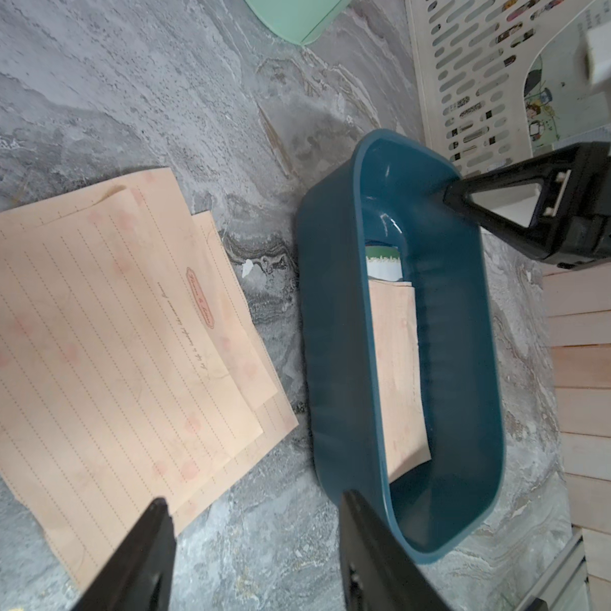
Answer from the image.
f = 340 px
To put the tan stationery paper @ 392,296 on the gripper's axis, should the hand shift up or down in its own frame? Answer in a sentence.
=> Go down.
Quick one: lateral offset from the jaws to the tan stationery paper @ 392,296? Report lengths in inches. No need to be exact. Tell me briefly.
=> Probably 4 inches to the right.
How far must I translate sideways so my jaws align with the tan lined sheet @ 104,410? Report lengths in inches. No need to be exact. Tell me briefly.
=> Estimate: 3 inches to the left.
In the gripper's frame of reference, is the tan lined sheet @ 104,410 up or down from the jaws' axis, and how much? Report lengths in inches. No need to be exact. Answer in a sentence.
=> Move the gripper 1 inch down.
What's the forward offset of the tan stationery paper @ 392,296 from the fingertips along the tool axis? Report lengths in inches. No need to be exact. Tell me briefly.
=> Looks like 8 inches.
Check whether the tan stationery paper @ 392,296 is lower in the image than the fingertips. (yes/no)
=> No.
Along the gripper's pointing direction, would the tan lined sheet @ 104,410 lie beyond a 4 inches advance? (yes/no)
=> No.
